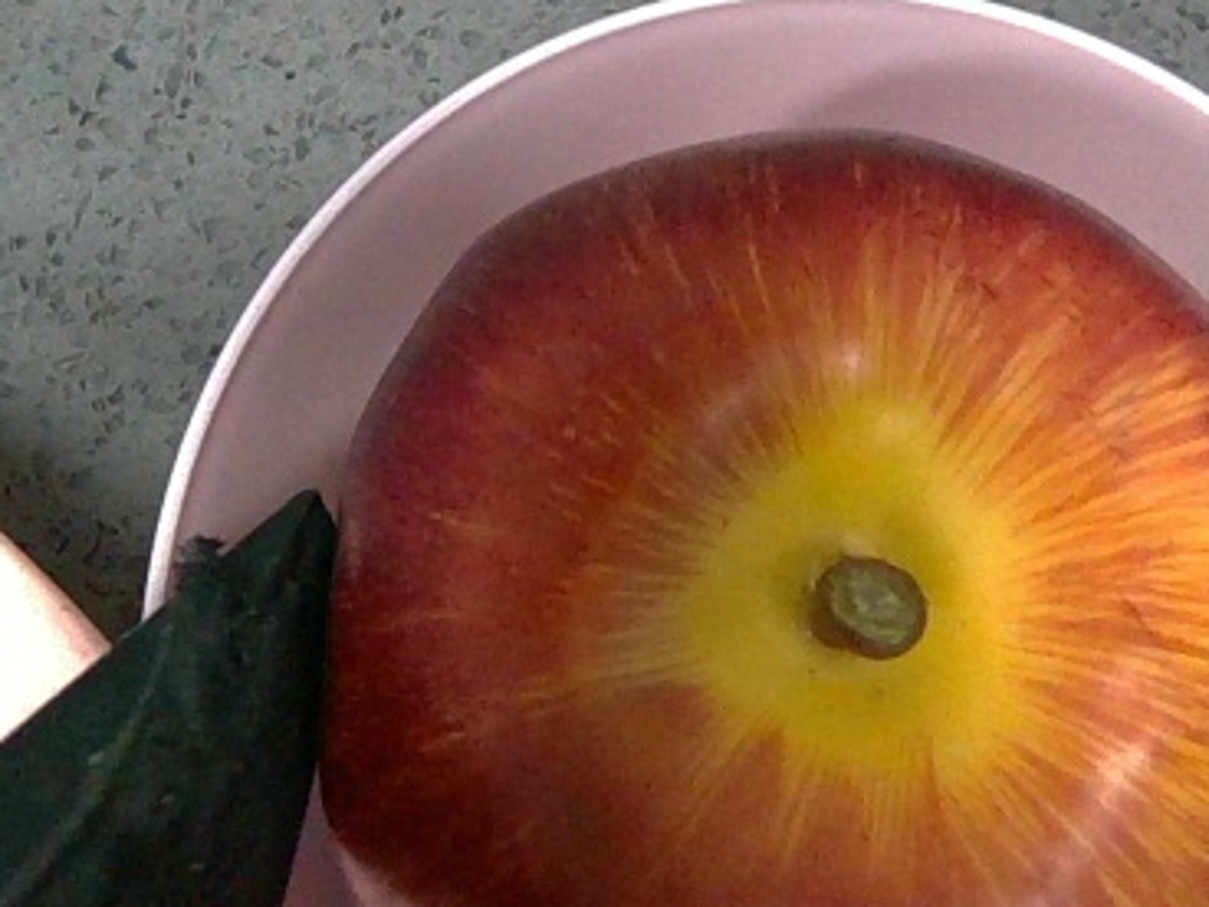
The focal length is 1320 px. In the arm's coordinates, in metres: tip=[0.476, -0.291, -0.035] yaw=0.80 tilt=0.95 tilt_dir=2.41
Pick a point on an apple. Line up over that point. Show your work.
Apple: at (826, 681)
Where the gripper would land: (807, 548)
Gap right in the image ≈ -0.001 m
Gap up in the image ≈ -0.013 m
Image right, in the arm's axes = (cos(yaw), sin(yaw)) = (cos(0.80), sin(0.80)) = (0.697, 0.717)
Image up, in the arm's axes = (-sin(yaw), cos(yaw)) = (-0.717, 0.697)
Move = gap right × image right + gap up × image up = -0.001 × (0.697, 0.717) + (-0.013) × (-0.717, 0.697) = (0.009, -0.010) m
New position = tip + move = (0.476, -0.291) + (0.009, -0.010) = (0.485, -0.301) m
Distance to move = √(0.009² + (-0.010)²) = 0.013 m
Already lined up (within 0.02 m)? 0.013 < 0.02, so yes
